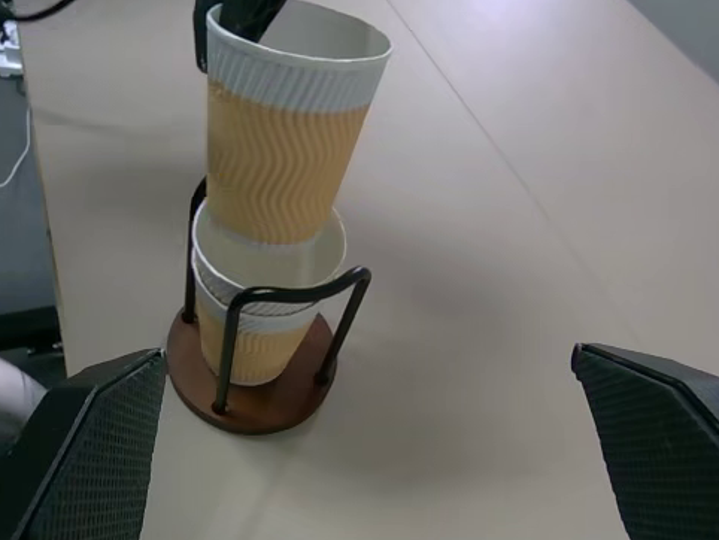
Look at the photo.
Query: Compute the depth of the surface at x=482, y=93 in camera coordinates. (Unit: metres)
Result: Roughly 0.618 m from the viewpoint.
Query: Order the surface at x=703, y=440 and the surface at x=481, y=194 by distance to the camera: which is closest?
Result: That's the surface at x=703, y=440.
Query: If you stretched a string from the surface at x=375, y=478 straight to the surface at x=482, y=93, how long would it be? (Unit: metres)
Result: Best guess: 0.429 m.
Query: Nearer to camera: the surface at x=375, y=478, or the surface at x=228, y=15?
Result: That's the surface at x=228, y=15.
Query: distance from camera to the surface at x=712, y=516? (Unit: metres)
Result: Its depth is about 0.072 m.
